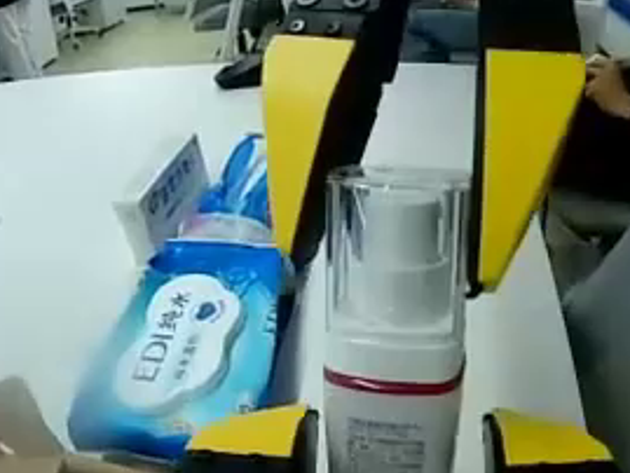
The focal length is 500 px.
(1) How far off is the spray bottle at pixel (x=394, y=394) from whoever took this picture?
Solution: 91 mm
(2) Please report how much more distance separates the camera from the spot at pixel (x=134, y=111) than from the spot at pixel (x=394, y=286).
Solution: 591 mm
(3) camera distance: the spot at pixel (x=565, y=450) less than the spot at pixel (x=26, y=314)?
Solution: yes
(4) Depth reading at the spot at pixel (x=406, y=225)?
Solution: 85 mm
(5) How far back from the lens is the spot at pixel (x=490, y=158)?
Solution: 83 mm
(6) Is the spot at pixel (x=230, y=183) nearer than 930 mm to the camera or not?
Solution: yes
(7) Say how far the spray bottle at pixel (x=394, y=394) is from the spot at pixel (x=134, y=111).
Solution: 686 mm
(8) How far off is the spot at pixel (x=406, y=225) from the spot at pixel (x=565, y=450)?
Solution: 57 mm
